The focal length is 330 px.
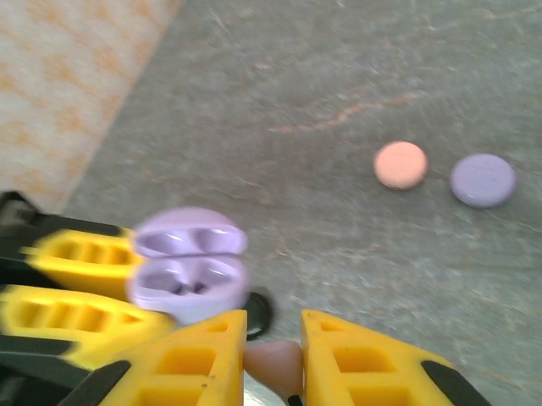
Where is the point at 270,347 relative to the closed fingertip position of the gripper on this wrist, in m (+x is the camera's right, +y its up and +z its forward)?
(-0.001, -0.007, 0.002)

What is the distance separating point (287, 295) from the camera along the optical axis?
349mm

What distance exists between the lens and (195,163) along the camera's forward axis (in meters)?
0.485

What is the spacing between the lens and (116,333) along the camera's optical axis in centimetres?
13.1

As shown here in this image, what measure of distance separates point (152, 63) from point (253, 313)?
0.531 metres

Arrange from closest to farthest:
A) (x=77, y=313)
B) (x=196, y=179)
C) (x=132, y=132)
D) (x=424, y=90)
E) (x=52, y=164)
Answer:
(x=77, y=313) → (x=424, y=90) → (x=196, y=179) → (x=132, y=132) → (x=52, y=164)

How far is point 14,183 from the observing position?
603mm

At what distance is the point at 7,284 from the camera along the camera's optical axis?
135 millimetres

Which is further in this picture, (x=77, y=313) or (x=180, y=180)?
(x=180, y=180)

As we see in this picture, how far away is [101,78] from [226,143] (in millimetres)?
392

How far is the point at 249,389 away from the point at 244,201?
20.9cm

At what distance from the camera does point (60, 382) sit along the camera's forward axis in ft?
0.461

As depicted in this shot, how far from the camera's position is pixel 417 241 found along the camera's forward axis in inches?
12.30

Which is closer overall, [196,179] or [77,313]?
[77,313]

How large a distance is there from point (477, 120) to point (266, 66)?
29.6cm

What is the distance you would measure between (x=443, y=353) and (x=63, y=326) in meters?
0.276

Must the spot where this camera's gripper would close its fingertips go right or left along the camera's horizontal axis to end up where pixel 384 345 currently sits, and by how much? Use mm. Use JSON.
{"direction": "right", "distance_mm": 23}

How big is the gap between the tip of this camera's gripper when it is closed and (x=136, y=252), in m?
0.078

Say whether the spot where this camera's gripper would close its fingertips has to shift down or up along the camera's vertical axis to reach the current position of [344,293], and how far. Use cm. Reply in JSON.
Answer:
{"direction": "down", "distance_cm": 5.6}

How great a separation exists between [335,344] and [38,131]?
72.3 cm

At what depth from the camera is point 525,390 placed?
9.54 inches

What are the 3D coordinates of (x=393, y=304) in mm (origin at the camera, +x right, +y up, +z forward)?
(109, -95, 302)

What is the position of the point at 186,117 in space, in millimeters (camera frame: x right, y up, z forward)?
(-141, 132, 531)

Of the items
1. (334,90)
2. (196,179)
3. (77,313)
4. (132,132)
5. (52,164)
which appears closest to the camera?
(77,313)

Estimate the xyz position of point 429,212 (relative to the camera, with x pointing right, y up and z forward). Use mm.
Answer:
(149, -12, 317)

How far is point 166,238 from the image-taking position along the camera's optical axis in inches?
5.69

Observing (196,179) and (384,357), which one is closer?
(384,357)
